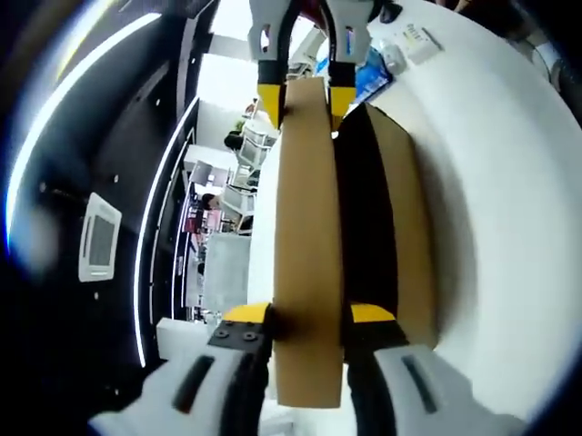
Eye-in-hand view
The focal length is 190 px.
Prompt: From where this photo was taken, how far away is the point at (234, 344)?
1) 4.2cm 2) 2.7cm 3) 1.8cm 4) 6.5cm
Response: 4

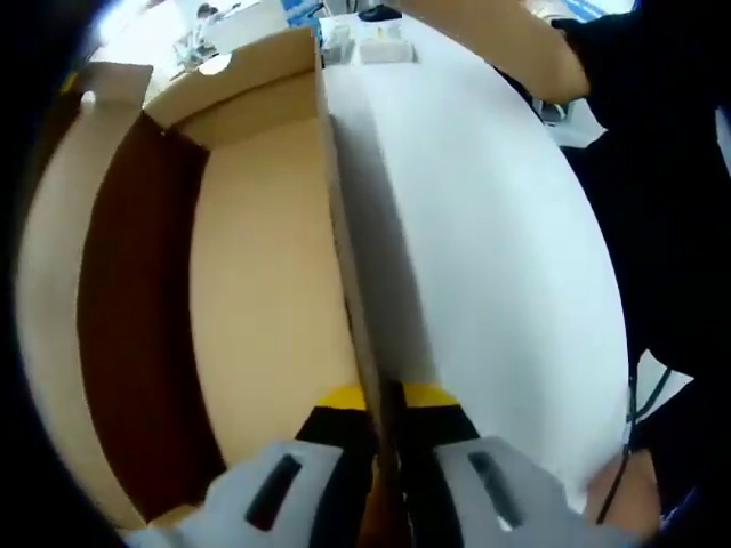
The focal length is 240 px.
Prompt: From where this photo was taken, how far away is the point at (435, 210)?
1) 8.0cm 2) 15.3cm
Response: 2

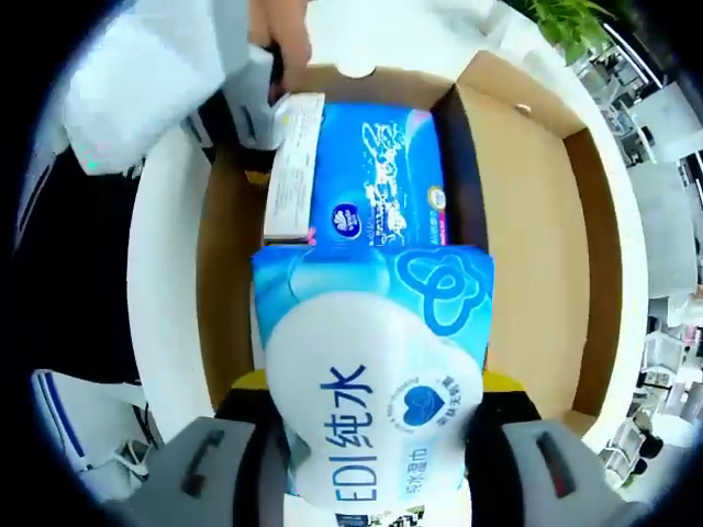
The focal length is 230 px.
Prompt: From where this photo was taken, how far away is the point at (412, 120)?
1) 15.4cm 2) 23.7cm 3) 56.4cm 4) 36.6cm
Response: 1

